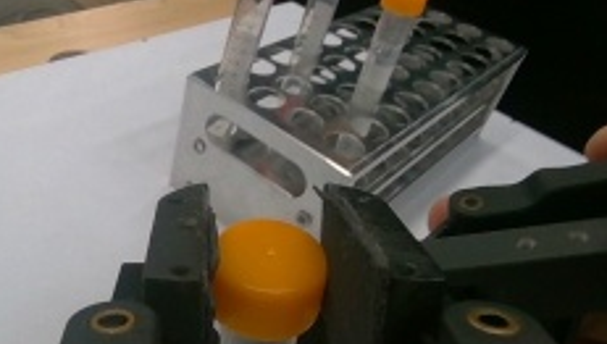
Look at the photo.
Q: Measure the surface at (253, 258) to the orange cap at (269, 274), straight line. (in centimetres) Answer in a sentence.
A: The surface at (253, 258) and the orange cap at (269, 274) are 0.4 cm apart.
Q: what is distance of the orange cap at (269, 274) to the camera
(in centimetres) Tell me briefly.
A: The orange cap at (269, 274) sits 8.5 cm from the camera.
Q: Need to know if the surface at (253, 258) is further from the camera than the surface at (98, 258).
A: No.
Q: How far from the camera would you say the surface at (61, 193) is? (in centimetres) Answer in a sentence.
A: The image puts the surface at (61, 193) at a depth of 30.1 cm.
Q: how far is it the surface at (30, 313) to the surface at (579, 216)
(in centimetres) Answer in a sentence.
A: A straight line from the surface at (30, 313) to the surface at (579, 216) would be 21.2 cm long.
